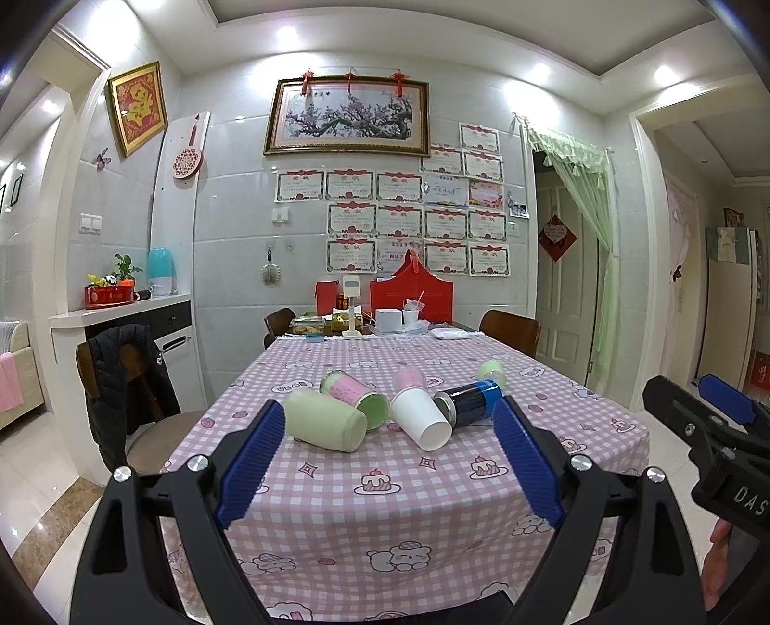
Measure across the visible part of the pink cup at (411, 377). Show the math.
Real span ≈ 5.9 cm
Edges: (393, 380), (424, 375)
Span in the image = √((424 − 393)² + (380 − 375)²) = 31 px
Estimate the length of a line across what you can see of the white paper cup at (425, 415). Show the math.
Real span ≈ 5.8 cm
Edges: (404, 430), (437, 407)
Span in the image = √((437 − 404)² + (430 − 407)²) = 40 px
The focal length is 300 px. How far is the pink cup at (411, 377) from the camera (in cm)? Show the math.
Distance from the camera = focal length × real span ÷ span in the image = 300 × 5.9 ÷ 31 = 57.1 cm
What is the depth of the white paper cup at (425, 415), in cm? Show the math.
Distance from the camera = focal length × real span ÷ span in the image = 300 × 5.8 ÷ 40 = 43.5 cm
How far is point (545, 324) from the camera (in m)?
2.482
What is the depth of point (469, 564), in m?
0.316
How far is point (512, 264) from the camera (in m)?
1.729
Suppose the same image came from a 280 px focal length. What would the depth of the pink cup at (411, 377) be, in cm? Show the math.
Distance from the camera = focal length × real span ÷ span in the image = 280 × 5.9 ÷ 31 = 53.3 cm
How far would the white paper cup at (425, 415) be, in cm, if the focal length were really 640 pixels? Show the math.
Distance from the camera = focal length × real span ÷ span in the image = 640 × 5.8 ÷ 40 = 92.8 cm
